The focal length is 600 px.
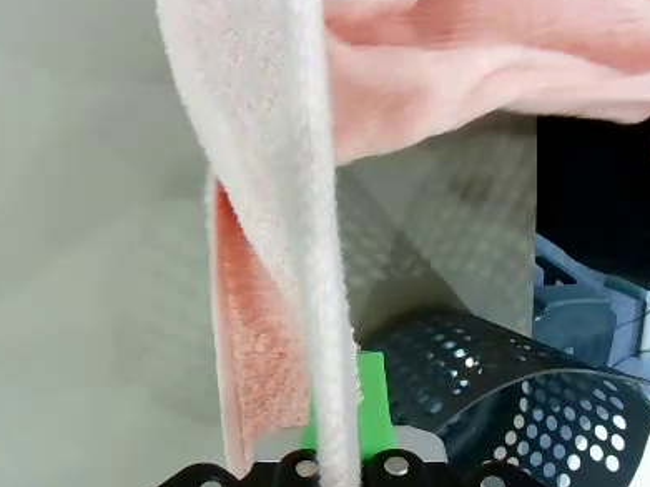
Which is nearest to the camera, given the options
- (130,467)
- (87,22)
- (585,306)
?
(87,22)

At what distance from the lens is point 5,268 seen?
44.8 cm

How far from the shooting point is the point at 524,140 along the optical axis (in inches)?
22.09

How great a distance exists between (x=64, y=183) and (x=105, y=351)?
0.486 feet

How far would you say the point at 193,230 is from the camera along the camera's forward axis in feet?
1.604

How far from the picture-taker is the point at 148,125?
45.7 cm

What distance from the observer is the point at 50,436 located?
1.617ft

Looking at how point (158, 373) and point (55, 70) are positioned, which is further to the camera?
point (158, 373)

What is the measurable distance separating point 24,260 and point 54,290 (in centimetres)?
3.6

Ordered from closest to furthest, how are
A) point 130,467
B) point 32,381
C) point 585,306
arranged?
point 32,381
point 130,467
point 585,306

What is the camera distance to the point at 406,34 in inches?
17.13

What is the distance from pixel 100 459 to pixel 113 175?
265mm

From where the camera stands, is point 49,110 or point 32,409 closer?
point 49,110

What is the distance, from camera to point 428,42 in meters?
0.442

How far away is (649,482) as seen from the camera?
794 millimetres

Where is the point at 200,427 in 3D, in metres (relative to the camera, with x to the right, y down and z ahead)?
(-0.116, 0.171, 0.534)

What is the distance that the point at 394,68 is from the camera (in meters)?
0.364

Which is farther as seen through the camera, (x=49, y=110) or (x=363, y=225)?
(x=363, y=225)

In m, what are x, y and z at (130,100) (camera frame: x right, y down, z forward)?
(-0.153, -0.112, 0.448)

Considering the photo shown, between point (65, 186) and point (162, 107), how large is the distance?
0.330ft

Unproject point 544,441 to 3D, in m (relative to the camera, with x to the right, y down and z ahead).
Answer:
(0.220, 0.199, 0.555)

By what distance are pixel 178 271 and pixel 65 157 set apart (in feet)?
0.438

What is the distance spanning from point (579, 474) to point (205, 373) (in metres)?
0.360
